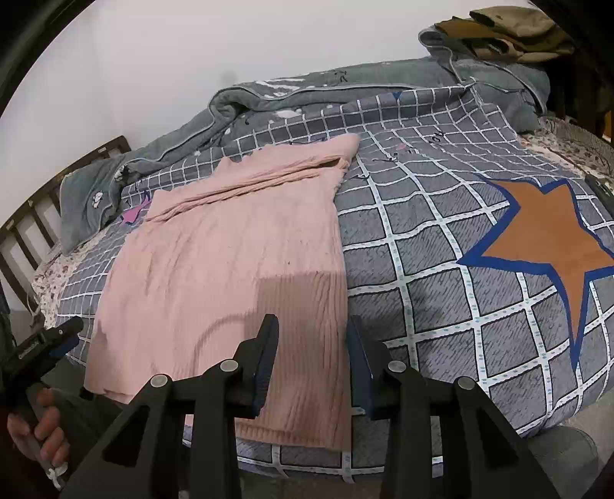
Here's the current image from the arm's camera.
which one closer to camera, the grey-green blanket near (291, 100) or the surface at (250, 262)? The closer one is the surface at (250, 262).
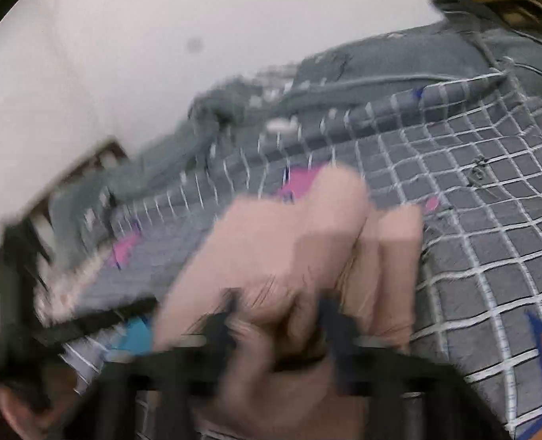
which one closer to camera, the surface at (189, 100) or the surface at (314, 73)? The closer one is the surface at (314, 73).
